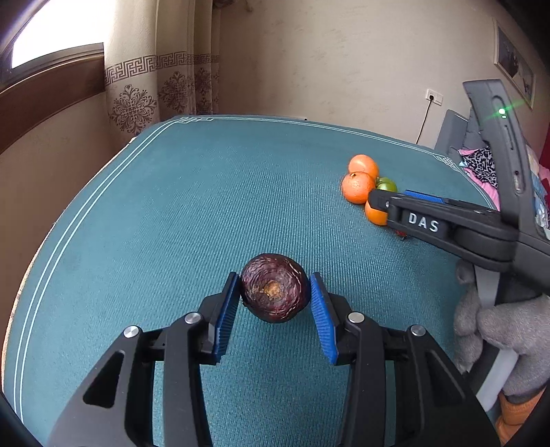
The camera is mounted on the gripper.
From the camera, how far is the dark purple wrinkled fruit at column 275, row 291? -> 11.1 cm
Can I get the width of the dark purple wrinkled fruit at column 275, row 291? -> 3.8 cm
